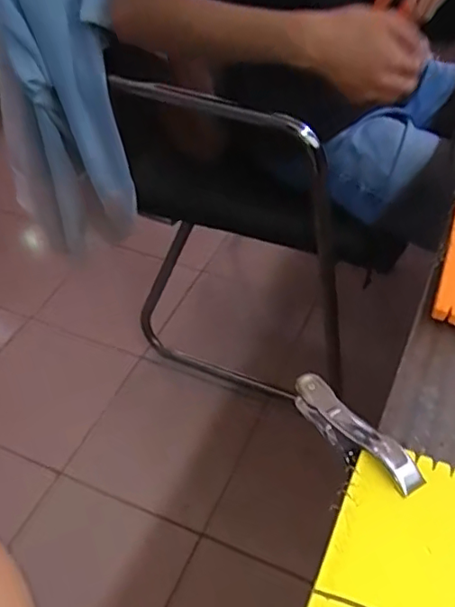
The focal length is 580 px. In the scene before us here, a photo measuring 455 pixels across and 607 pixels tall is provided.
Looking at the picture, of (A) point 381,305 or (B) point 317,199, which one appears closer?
(B) point 317,199

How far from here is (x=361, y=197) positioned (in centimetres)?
83.3

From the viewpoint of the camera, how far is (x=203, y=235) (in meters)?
1.457

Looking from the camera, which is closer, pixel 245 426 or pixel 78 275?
pixel 245 426

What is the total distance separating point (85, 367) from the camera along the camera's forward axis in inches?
56.61

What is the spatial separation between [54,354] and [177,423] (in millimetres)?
430

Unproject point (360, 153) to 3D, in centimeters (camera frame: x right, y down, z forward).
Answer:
(18.9, -21.1, 81.8)

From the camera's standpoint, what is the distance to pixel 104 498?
44.32 inches

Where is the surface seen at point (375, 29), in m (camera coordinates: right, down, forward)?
(0.151, -0.278, 0.593)

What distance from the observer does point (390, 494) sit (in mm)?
351

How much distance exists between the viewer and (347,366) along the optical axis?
1071 mm

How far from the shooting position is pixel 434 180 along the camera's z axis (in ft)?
2.794

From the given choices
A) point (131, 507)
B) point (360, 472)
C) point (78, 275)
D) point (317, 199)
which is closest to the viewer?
point (360, 472)

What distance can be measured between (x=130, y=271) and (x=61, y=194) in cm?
20.3

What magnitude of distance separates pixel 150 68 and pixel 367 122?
1.053ft

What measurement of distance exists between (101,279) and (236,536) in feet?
2.032

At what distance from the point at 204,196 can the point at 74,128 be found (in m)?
0.231

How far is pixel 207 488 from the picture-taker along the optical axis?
1119 mm

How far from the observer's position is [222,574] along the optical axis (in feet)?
3.229

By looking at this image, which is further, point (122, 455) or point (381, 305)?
point (122, 455)

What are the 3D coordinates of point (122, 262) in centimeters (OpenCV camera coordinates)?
(-21.9, -8.6, 122.9)

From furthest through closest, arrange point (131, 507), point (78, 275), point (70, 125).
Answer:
point (78, 275)
point (131, 507)
point (70, 125)

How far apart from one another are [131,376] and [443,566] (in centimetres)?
102.1
